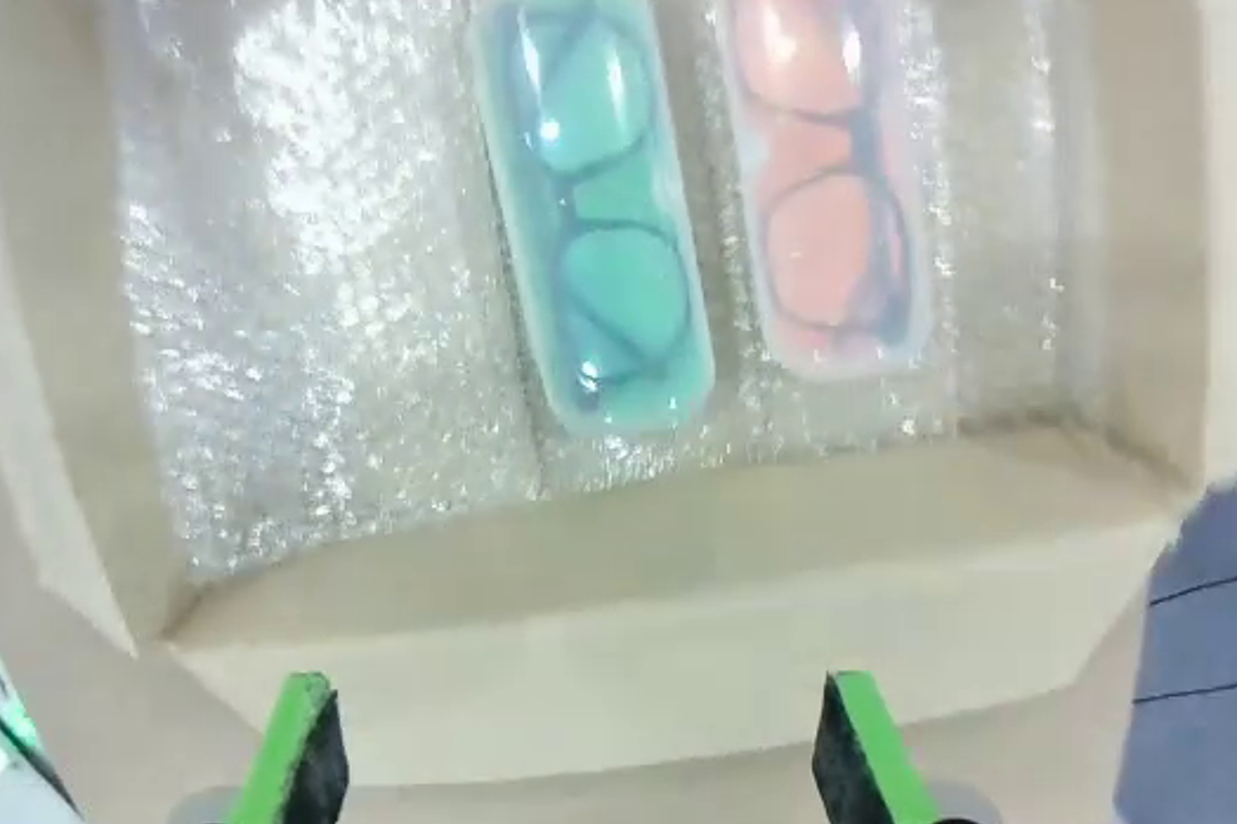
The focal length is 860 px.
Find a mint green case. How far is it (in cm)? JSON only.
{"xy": [574, 107], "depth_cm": 26.3}
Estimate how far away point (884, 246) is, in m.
0.28
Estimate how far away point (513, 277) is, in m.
0.30
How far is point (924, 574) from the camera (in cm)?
25.2
